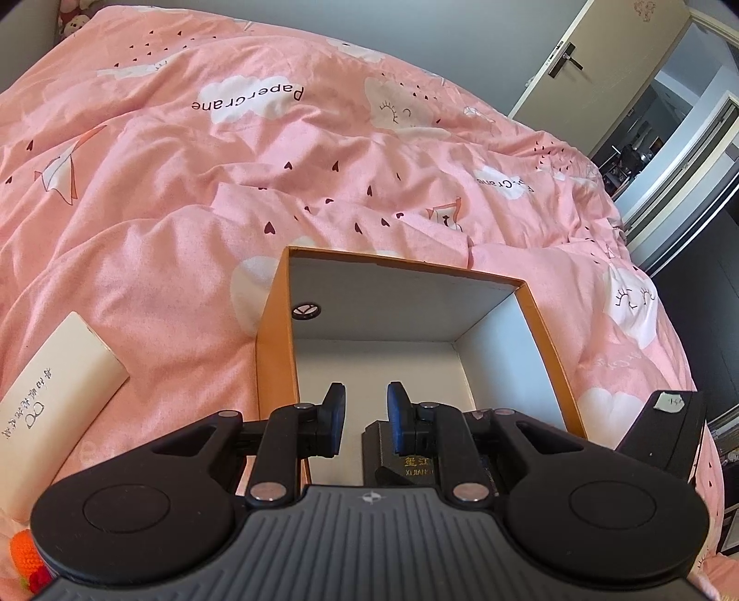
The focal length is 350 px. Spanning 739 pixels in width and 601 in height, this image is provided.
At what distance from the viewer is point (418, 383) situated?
0.320 meters

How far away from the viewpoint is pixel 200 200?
0.988ft

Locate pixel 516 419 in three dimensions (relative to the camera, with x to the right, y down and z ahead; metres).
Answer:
(0.042, 0.031, 0.089)

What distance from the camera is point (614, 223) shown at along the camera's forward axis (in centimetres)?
81.5

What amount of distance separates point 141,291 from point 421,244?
0.295 metres

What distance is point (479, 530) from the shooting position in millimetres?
49

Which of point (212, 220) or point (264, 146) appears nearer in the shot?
point (212, 220)

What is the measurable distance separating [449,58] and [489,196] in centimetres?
142.9

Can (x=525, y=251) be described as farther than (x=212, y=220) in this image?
Yes

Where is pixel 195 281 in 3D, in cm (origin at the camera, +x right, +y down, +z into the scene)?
(-13.6, -2.2, 24.3)

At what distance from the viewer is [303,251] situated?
198 mm

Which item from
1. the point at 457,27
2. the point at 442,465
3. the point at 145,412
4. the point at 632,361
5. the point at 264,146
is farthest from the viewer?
the point at 457,27

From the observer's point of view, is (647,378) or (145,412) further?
(647,378)

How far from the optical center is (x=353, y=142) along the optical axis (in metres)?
0.430

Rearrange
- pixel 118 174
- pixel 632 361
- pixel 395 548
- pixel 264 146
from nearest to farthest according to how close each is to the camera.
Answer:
1. pixel 395 548
2. pixel 118 174
3. pixel 632 361
4. pixel 264 146

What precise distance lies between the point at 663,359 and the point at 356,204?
0.532 meters

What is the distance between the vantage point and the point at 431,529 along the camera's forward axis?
5.0cm

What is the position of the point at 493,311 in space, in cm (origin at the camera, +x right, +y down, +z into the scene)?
(11.8, 0.2, 31.8)

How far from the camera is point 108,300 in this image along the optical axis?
205 millimetres

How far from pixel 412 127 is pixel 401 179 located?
0.263m

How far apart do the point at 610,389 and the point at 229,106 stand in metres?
0.604

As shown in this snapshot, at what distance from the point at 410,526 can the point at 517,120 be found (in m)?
2.126

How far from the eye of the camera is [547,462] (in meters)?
0.064
